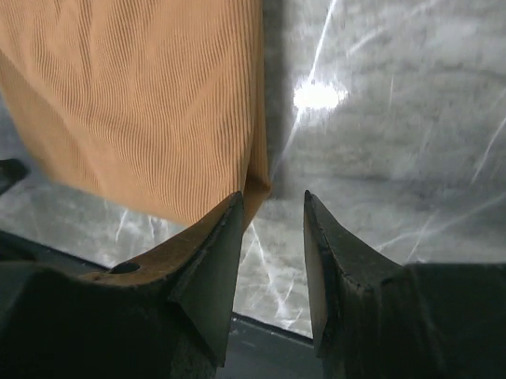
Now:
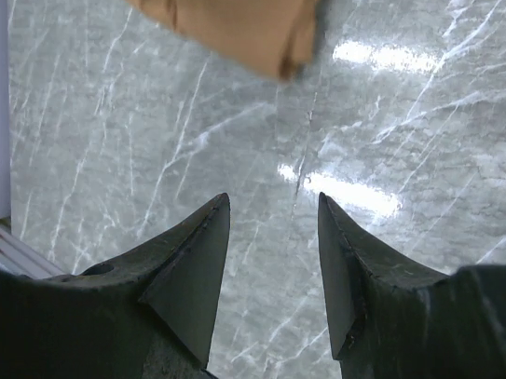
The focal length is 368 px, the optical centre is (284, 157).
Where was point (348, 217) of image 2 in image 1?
on the gripper
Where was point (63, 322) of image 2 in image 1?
on the gripper
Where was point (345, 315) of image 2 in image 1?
on the gripper
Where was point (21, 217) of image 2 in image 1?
out of view
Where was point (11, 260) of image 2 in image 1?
out of view
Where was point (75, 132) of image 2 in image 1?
out of view
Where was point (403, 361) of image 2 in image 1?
on the gripper
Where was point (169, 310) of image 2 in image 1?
on the gripper
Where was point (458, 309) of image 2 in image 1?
on the gripper
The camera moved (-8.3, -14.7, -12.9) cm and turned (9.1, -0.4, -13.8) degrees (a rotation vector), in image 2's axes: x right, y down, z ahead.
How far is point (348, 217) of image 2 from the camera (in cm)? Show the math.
Same point in image 1: it moves with the camera, so can't triangulate
Depth by eye ≈ 11.6 cm
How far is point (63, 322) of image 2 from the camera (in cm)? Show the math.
Same point in image 1: it moves with the camera, so can't triangulate
Depth by eye ≈ 4.6 cm
